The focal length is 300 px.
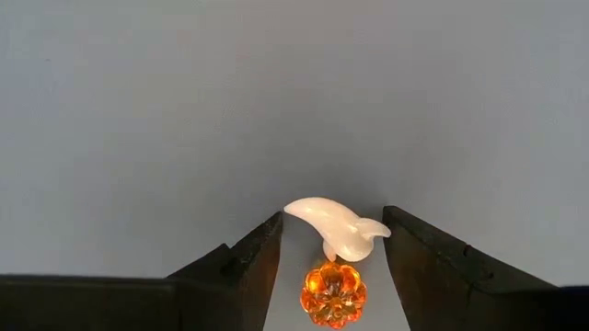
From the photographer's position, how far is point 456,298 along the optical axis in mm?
62

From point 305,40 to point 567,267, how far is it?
13.5 centimetres

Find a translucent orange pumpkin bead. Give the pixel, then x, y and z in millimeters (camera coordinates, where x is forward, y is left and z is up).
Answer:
[333,293], at (98, -12, -41)

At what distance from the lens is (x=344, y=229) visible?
0.095 metres

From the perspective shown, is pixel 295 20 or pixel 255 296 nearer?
pixel 255 296

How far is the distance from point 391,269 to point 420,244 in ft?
0.076

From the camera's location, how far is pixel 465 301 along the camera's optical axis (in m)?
0.059

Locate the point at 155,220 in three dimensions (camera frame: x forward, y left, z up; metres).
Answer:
(0.103, 0.050, -0.018)

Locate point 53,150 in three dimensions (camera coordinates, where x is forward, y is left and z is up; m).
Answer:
(0.097, 0.080, 0.006)

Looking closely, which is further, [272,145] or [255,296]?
[272,145]

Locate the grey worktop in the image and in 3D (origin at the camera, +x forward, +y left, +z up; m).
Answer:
(275, 101), at (0.098, 0.007, 0.022)

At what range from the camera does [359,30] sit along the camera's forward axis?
0.096m

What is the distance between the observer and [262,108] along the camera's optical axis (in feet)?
0.323

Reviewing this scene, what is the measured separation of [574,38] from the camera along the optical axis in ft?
0.331

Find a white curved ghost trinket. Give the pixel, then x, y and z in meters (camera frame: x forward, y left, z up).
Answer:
(336, 228), at (0.095, -0.012, -0.019)

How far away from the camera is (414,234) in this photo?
79 mm

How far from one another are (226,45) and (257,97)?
0.061ft

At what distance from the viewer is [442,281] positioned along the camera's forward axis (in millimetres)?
67

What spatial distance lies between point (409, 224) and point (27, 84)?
12.5 cm
